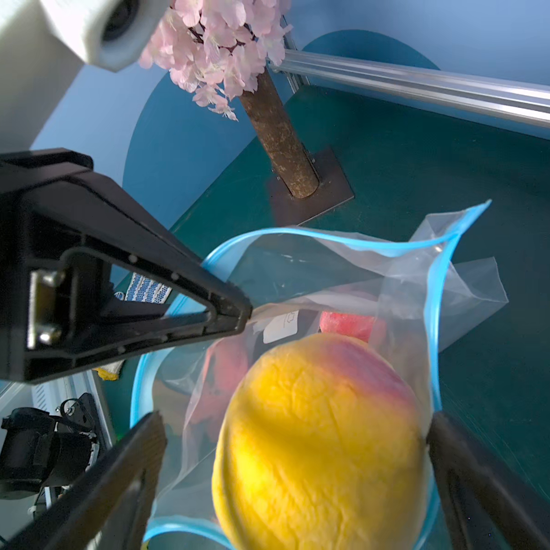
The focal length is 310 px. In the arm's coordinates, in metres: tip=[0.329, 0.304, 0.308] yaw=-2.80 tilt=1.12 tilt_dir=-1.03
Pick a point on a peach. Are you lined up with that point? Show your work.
Peach: at (322, 428)
Spot straight below the gripper: (292, 434)
Gap right in the picture ~ 0.011 m
Gap up in the picture ~ 0.000 m
Picture right, in the arm's axes = (cos(yaw), sin(yaw)) = (cos(-2.80), sin(-2.80)) = (-0.942, -0.335)
Picture up, in the arm's axes = (-sin(yaw), cos(yaw)) = (0.335, -0.942)
Move = gap right * picture right + gap up * picture up = 0.011 * (-0.942, -0.335) + 0.000 * (0.335, -0.942) = (-0.010, -0.004) m
Goal = tip + move = (0.329, 0.304) + (-0.010, -0.004) = (0.319, 0.300) m
Distance to move = sqrt((-0.010)**2 + (-0.004)**2) = 0.011 m
Lined up (within 0.02 m)? 0.011 < 0.02, so yes
